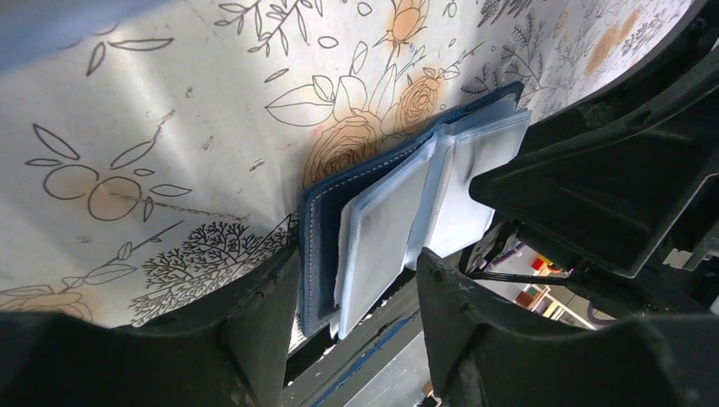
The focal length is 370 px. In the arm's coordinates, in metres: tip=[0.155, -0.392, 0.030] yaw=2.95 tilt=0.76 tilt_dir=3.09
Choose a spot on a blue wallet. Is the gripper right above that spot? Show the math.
Blue wallet: pixel (326, 198)
Where the gripper would land: (355, 253)
Gap right in the picture ≈ -0.004 m
Gap up in the picture ≈ 0.025 m
Picture right, in the arm's axes = (cos(yaw), sin(yaw)) = (cos(2.95), sin(2.95)) = (-0.982, 0.190)
Picture up, in the arm's axes = (-sin(yaw), cos(yaw)) = (-0.190, -0.982)
Move = gap right × picture right + gap up × picture up = -0.004 × (-0.982, 0.190) + 0.025 × (-0.190, -0.982) = (-0.001, -0.025) m
Target = tip + move = (0.155, -0.392) + (-0.001, -0.025) = (0.154, -0.417) m
Length of the move = √((-0.001)² + (-0.025)²) = 0.025 m
Lined up (within 0.02 m)? 0.025 ≥ 0.02, so no
